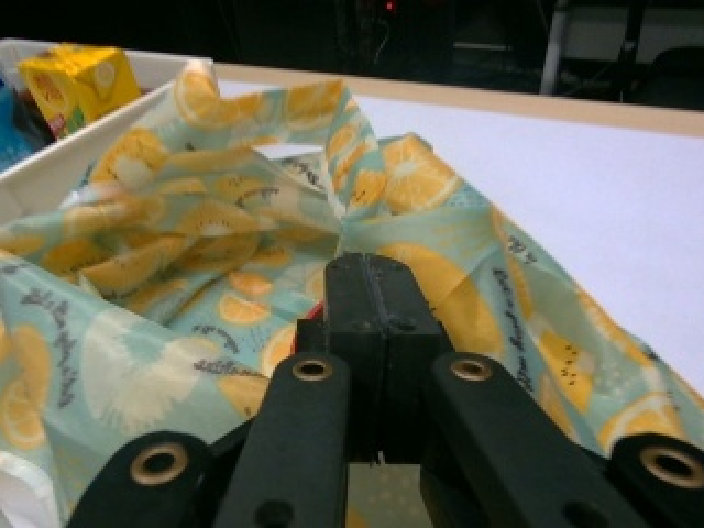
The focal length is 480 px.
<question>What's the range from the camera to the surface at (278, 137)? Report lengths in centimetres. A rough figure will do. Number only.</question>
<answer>25</answer>
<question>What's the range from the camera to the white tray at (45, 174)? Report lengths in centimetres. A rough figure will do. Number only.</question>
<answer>27</answer>
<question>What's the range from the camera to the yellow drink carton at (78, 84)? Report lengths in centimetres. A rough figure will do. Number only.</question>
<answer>28</answer>
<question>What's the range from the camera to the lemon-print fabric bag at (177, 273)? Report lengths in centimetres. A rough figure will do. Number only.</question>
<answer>27</answer>
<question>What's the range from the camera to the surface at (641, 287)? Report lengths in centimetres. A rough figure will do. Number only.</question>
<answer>26</answer>
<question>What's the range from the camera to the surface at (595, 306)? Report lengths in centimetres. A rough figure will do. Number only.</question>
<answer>17</answer>
